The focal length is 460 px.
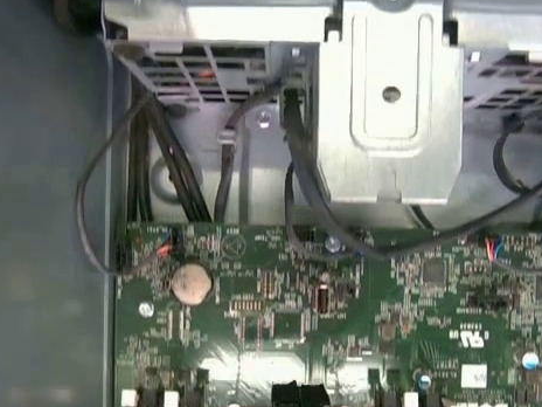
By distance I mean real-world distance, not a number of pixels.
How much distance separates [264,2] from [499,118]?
0.16 metres

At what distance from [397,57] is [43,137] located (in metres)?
0.13

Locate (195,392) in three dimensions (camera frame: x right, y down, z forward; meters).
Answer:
(-0.037, 0.092, 0.222)

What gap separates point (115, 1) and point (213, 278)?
0.13m

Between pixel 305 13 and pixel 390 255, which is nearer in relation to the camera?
pixel 305 13

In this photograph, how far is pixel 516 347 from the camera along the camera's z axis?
233mm

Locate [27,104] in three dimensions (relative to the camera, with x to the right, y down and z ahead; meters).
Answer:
(-0.084, -0.034, 0.161)

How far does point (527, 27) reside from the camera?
0.16 meters

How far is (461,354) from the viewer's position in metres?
0.23

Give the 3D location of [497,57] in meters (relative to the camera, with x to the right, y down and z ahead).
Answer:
(0.082, -0.053, 0.168)

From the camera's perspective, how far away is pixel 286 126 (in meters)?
0.17

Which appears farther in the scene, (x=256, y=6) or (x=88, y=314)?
(x=88, y=314)

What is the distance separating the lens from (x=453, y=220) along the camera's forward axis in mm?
250

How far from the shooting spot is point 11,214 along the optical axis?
0.494 feet

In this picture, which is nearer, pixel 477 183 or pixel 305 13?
pixel 305 13

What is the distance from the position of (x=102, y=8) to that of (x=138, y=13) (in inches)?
0.51

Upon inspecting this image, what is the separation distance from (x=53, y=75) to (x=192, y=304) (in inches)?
4.88

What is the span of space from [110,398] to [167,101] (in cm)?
15.6

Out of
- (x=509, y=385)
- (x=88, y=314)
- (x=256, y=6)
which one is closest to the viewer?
(x=256, y=6)

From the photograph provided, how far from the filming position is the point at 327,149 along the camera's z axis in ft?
0.51

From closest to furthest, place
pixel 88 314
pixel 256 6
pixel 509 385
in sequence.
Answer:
pixel 256 6 < pixel 88 314 < pixel 509 385

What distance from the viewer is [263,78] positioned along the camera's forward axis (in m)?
0.20

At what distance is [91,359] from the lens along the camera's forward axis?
0.21 m
